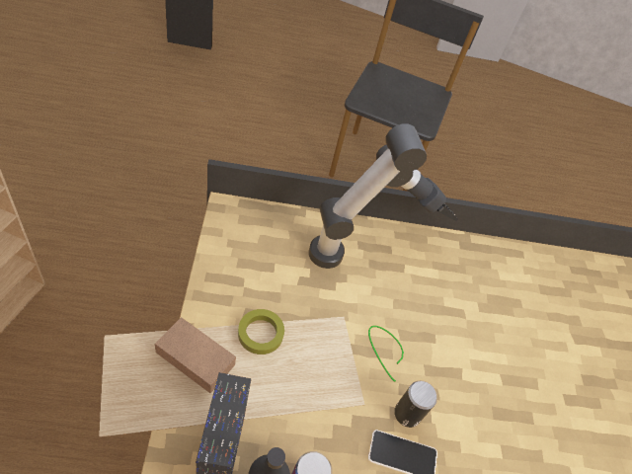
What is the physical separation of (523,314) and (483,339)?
6.42 inches

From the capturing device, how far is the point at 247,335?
52.33 inches

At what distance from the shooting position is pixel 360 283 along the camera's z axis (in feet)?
4.955

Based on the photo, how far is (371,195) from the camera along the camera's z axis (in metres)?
1.332

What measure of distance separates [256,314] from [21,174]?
1.724 m

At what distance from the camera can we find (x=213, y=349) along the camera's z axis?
1268 mm

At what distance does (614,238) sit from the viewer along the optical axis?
168.0cm

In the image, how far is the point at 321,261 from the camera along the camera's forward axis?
1.497 m

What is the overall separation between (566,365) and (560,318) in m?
0.148

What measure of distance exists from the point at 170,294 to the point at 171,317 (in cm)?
10.6

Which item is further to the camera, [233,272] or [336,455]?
[233,272]

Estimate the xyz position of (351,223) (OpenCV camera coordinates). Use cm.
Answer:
(8.8, -3.4, 138.8)

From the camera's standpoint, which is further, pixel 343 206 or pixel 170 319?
pixel 170 319

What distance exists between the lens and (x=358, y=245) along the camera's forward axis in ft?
5.226

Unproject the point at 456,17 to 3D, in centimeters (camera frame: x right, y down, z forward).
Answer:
(61.8, -96.5, 242.1)

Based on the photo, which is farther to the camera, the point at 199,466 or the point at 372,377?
the point at 372,377

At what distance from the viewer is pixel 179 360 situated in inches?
48.70
